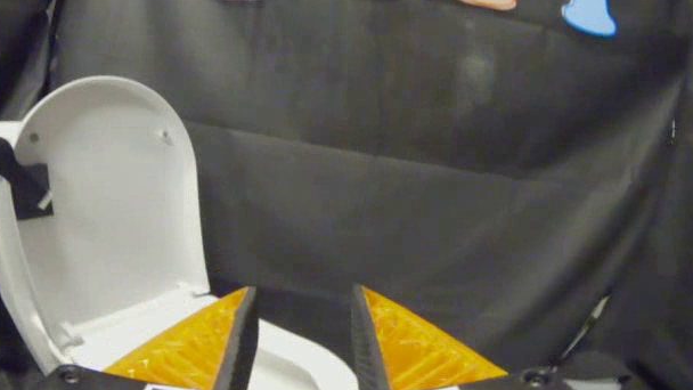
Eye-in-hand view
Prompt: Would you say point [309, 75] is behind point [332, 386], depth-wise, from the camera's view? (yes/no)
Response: Yes.

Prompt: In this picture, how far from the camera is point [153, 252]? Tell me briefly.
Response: Roughly 59.4 centimeters.

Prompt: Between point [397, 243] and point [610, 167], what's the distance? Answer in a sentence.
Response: The distance is about 52.3 centimeters.

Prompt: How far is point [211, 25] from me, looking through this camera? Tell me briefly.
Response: Depth: 69.7 centimeters.

